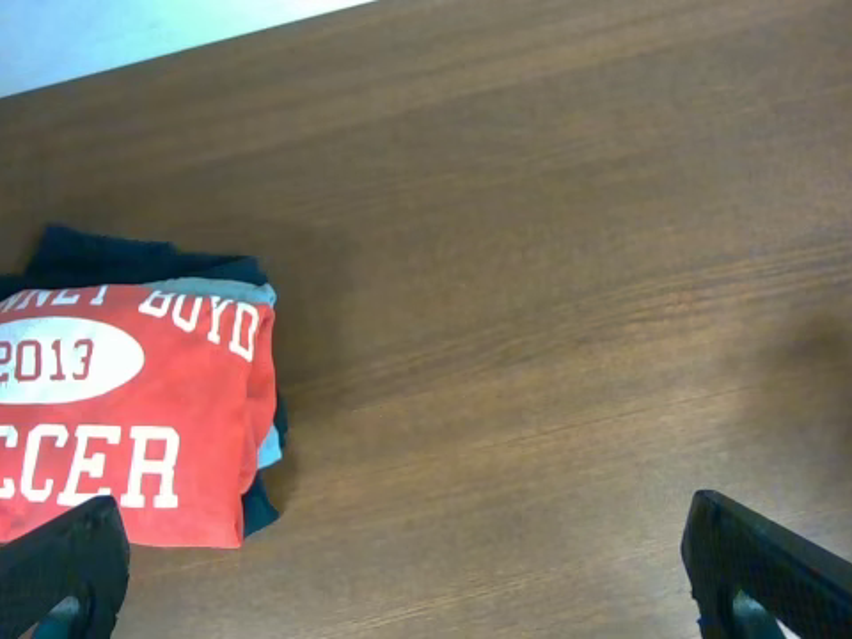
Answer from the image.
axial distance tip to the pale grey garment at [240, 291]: 34.5 cm
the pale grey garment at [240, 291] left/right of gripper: left
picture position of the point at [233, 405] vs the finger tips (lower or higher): higher
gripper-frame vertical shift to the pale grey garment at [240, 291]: down 10.7 cm
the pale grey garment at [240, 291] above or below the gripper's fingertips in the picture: above
